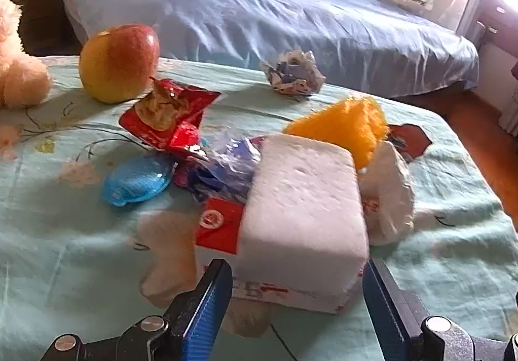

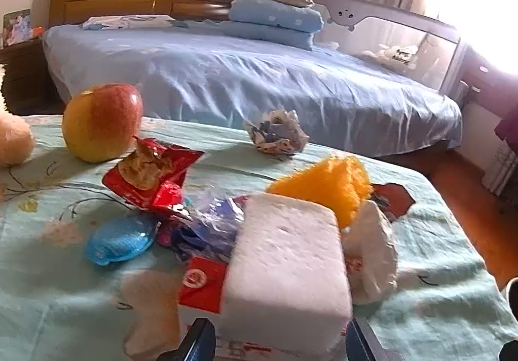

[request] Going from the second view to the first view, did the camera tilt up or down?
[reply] down
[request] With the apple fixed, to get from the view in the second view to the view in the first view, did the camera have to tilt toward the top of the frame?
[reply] no
